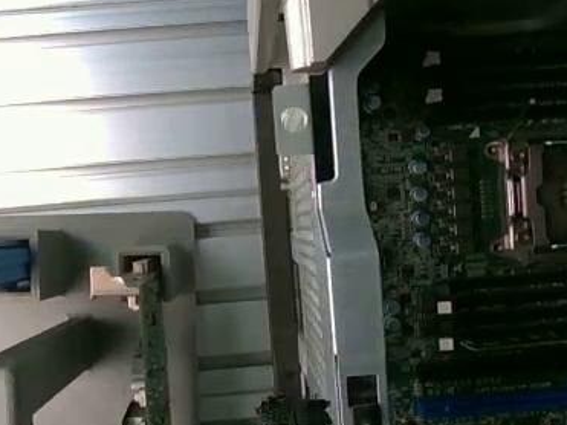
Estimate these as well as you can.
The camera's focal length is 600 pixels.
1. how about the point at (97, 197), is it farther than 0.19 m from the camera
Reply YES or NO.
YES
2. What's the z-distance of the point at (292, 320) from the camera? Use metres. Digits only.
0.34
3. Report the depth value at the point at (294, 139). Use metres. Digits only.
0.21
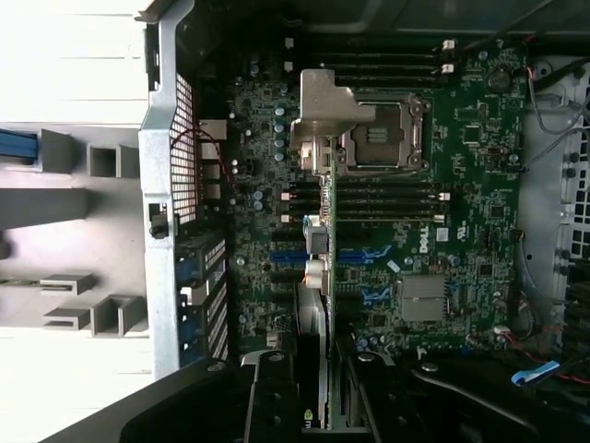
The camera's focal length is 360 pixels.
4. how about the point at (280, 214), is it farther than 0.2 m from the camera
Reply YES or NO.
YES
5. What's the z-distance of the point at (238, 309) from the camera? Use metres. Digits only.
0.36
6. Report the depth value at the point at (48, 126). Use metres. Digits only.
0.35
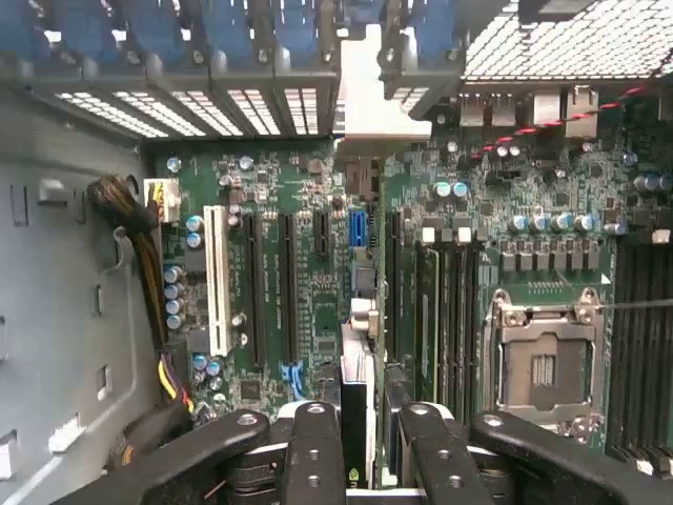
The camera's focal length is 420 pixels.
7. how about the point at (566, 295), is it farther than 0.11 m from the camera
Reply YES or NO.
YES
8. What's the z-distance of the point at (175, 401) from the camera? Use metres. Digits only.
0.20
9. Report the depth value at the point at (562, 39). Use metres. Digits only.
0.17
